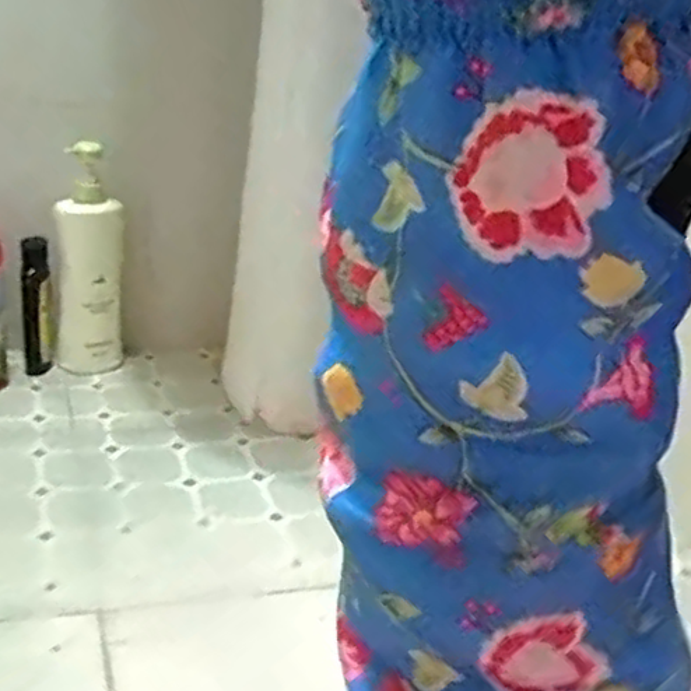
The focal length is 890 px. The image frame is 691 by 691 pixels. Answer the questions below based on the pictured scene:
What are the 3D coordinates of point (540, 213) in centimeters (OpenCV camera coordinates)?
(4.0, -2.7, 19.4)

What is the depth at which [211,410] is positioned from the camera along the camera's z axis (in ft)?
3.39

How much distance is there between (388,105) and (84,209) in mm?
834

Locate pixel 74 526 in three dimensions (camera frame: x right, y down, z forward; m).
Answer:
(-0.247, 0.165, 0.788)

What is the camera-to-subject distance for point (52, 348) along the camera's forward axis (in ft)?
3.31

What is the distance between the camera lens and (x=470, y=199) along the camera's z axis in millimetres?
199

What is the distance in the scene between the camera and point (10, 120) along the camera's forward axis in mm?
1073

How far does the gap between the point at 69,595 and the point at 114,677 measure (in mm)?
102

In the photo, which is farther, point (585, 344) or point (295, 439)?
point (295, 439)

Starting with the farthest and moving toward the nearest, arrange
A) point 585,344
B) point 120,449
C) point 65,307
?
point 65,307
point 120,449
point 585,344

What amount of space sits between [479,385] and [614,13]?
8.3 centimetres

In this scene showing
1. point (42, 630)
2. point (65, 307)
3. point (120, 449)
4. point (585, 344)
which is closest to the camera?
point (585, 344)

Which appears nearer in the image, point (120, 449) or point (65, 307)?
point (120, 449)

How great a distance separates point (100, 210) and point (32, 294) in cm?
12.1

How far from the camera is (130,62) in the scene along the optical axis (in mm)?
1062

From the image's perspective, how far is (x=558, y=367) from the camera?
0.700 feet

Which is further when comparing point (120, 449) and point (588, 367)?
point (120, 449)

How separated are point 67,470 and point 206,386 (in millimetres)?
324

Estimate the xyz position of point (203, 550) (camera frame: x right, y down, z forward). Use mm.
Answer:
(-128, 186, 790)

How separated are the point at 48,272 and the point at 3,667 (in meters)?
0.49

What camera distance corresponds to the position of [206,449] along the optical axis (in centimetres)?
94.6

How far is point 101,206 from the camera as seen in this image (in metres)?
0.99

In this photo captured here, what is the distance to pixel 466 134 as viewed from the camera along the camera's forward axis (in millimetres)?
198
